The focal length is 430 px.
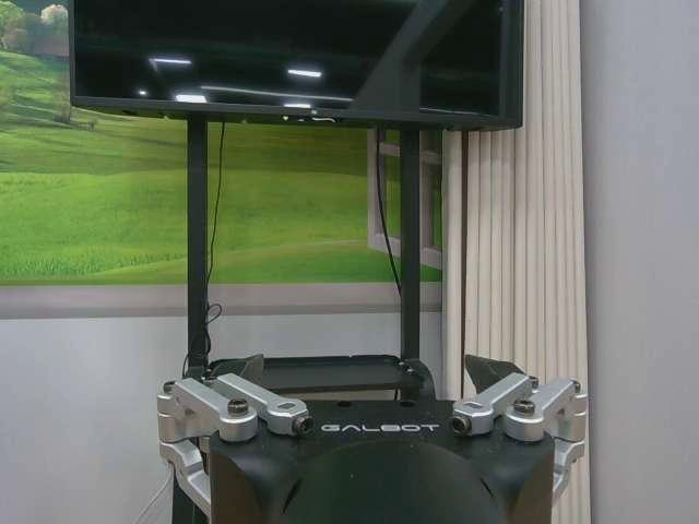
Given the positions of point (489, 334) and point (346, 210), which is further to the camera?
point (346, 210)

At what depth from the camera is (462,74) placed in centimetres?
95.0

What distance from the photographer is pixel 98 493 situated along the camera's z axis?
1.108m

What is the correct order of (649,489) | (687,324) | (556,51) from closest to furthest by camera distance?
(687,324)
(649,489)
(556,51)

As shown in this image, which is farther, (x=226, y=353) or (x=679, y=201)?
(x=226, y=353)

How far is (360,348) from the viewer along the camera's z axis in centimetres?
117.5

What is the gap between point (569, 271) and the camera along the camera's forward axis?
108.1 cm

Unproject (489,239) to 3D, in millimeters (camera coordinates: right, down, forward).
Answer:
(363, -65, 1063)

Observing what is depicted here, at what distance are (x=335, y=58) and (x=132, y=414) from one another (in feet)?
3.326

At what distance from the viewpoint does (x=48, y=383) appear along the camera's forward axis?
3.572 ft

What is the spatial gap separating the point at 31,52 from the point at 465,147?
3.687ft

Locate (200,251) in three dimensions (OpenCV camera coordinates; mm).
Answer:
(-333, -33, 987)

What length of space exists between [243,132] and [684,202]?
3.340 feet

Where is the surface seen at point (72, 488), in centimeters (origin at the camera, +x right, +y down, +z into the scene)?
(-70.6, 58.0, 110.0)

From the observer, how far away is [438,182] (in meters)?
1.184

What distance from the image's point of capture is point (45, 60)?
3.521 feet

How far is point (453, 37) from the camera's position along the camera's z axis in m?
0.941

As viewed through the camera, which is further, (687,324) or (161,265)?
(161,265)

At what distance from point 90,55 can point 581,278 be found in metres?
1.223

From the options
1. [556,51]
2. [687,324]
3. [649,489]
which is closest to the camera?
[687,324]

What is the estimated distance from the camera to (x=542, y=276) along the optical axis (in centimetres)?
107.5

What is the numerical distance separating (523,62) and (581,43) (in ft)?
0.910

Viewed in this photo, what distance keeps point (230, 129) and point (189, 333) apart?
1.768ft
